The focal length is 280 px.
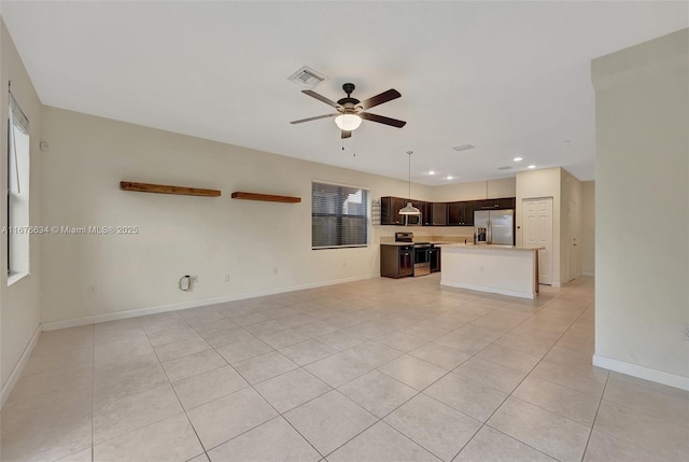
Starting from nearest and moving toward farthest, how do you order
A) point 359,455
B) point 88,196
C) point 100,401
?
1. point 359,455
2. point 100,401
3. point 88,196

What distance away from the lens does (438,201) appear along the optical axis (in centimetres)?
970

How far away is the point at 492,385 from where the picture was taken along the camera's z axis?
7.64ft

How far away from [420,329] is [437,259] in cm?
569

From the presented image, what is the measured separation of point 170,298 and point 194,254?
0.76m

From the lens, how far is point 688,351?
2.22 meters

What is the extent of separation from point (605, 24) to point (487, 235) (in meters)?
6.42

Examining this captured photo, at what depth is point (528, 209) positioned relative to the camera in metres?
6.98

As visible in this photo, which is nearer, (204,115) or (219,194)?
(204,115)

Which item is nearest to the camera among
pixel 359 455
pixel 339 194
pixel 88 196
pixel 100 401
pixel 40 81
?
pixel 359 455

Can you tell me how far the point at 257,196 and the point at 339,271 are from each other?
2.82 metres

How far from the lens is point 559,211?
6.46 m

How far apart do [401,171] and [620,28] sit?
17.3 feet

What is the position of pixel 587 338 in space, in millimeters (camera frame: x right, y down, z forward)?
(2837, 1258, 3307)

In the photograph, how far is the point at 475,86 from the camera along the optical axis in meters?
3.00

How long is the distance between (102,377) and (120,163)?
294cm

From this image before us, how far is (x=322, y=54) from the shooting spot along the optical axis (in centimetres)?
246

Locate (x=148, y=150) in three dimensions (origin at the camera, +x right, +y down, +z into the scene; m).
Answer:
(-2.95, -1.21, 4.24)

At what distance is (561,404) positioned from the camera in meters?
2.07

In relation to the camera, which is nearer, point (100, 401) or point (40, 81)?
point (100, 401)

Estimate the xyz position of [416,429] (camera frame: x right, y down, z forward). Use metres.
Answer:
(0.46, 1.26, 1.81)

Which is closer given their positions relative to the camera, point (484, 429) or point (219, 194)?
point (484, 429)

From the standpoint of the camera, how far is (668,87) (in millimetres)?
2289
